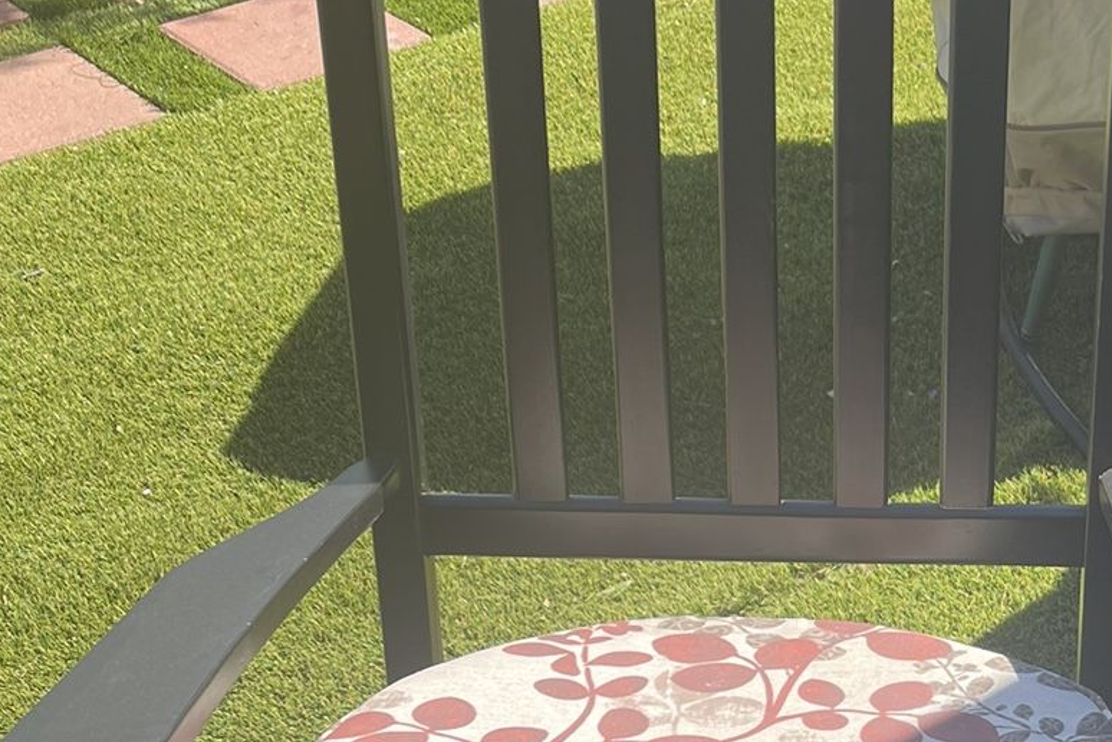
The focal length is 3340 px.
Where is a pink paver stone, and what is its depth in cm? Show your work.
Location: (270, 38)
Opposite edges: (171, 38), (423, 38)
Span in the image = 423 - 171 = 252 px
Physical span ≈ 29.9 cm
Distance from the camera = focal length × physical span / span in the image = 3340 × 29.9 / 252 = 396.3 cm
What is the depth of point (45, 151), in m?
3.682
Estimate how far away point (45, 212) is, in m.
3.568
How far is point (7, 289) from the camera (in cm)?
341.6
